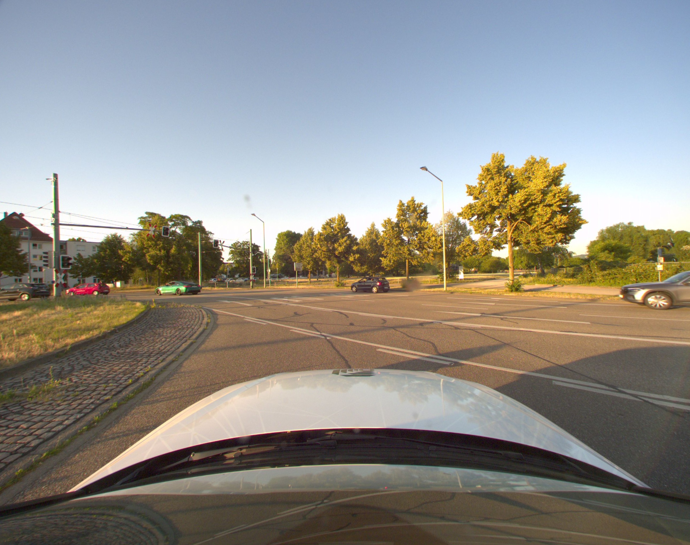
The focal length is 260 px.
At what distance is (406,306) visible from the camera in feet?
40.4

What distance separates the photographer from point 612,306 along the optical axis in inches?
449

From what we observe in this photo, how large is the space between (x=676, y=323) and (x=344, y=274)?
72.4m

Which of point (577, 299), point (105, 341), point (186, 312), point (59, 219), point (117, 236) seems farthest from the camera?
point (117, 236)

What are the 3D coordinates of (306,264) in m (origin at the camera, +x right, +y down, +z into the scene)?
(-7.66, -1.18, 45.05)

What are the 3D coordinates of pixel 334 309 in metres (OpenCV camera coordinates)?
(-0.69, 1.71, 11.69)

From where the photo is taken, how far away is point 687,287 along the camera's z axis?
33.3 ft

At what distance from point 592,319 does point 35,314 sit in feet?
66.1

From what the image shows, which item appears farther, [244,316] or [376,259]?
[376,259]

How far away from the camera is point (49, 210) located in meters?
19.1

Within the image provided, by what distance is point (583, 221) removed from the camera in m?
17.3

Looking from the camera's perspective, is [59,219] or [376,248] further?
[376,248]

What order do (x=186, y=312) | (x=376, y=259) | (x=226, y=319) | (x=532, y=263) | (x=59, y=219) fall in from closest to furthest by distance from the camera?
1. (x=226, y=319)
2. (x=186, y=312)
3. (x=59, y=219)
4. (x=376, y=259)
5. (x=532, y=263)

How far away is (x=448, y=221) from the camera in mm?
32170

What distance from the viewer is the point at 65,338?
223 inches

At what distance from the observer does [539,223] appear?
15842 mm

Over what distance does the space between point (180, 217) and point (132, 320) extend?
154ft

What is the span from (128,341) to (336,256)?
28.3 meters

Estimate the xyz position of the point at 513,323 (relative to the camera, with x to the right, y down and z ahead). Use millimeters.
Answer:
(4974, 1575, 7834)

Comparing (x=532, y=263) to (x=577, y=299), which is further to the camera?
(x=532, y=263)

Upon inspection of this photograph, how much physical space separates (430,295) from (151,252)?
1573 inches

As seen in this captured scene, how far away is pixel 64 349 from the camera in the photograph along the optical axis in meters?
4.94

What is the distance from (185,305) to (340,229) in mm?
22154
